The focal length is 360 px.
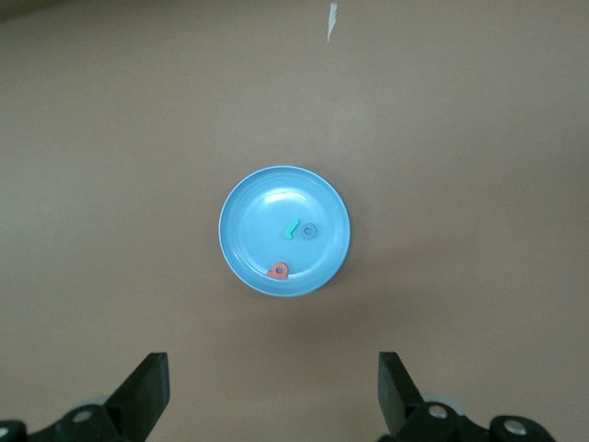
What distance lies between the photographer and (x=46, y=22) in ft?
1.819

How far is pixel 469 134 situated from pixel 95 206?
1.952 feet

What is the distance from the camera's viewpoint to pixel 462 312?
0.546m

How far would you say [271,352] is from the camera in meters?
0.578

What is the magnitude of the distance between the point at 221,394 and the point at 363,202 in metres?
0.394

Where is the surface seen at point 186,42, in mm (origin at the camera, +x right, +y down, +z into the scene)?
(-169, -278, 540)

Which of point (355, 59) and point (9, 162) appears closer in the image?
point (355, 59)

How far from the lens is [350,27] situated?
0.518 m

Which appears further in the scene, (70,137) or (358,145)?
(70,137)

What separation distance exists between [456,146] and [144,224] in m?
0.497

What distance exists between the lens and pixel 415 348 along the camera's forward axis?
1.828 feet

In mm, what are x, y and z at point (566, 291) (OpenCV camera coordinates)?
(403, 99, 529)

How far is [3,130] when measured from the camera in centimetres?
58.0

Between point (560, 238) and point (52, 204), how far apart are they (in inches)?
31.40

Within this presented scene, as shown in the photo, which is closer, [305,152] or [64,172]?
[305,152]

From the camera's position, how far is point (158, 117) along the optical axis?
1.822 feet

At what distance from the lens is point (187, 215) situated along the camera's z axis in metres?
0.568

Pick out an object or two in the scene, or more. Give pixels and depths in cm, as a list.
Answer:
- blue plate (262, 207): 54.9 cm
